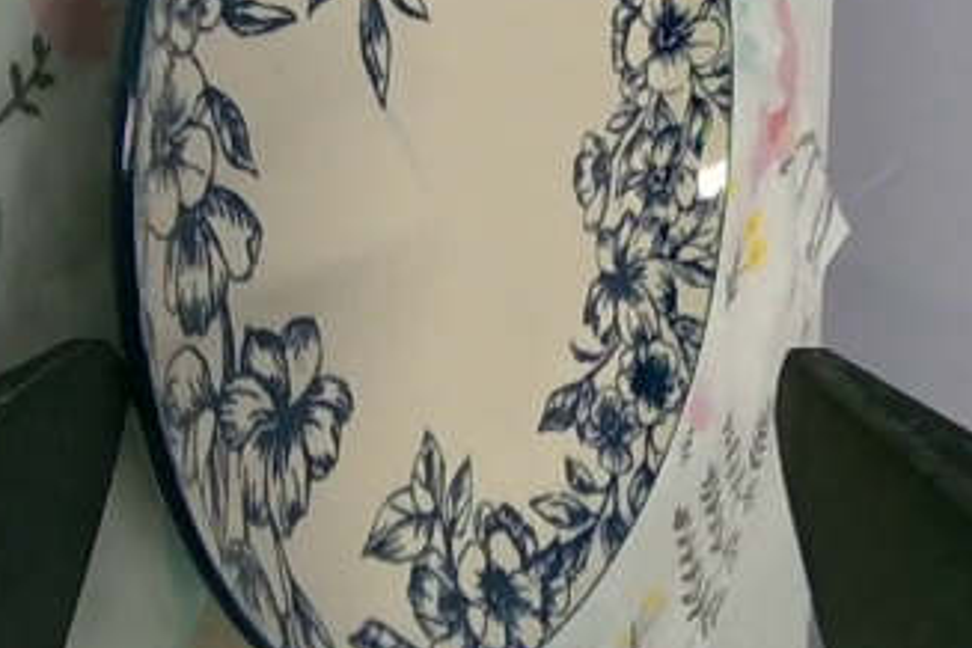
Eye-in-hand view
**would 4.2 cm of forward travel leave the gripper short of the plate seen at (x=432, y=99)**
Yes

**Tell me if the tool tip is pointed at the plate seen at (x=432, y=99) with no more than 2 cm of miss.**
No

